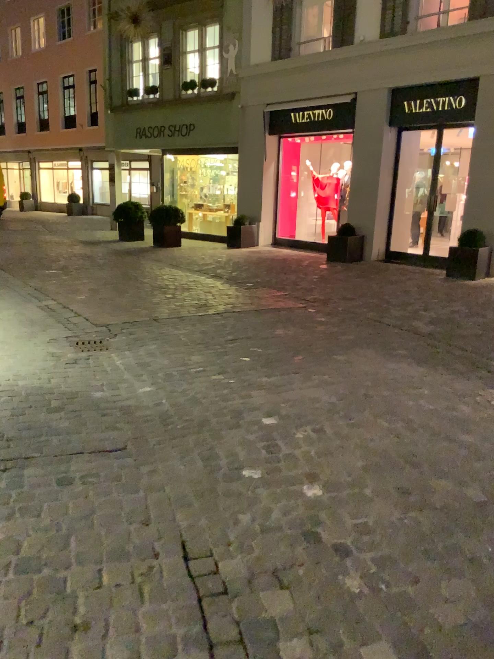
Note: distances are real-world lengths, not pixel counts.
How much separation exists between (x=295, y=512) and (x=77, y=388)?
183 centimetres

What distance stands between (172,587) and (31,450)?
1.19 m

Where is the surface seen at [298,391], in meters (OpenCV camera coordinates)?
(0.34, 0.45, 3.57)

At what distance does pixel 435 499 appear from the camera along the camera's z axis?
2.36 m

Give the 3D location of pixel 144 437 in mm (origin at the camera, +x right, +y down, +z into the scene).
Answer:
(-538, 609, 2869)

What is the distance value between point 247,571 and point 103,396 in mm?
1786

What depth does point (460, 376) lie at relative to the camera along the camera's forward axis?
400cm

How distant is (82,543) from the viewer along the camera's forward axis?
200 cm

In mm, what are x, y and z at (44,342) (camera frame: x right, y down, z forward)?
(-1660, 165, 4457)

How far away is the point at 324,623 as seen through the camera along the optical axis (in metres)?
1.68

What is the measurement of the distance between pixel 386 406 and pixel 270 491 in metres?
1.24

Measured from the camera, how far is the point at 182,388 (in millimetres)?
3572

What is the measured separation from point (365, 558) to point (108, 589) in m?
0.91

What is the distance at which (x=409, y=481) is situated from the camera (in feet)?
8.18

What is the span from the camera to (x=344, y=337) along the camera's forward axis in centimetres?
491

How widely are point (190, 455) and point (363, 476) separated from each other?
841 millimetres

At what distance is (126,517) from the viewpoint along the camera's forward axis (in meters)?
2.18

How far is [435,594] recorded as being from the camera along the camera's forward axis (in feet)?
5.89

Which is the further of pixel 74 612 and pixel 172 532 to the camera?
pixel 172 532
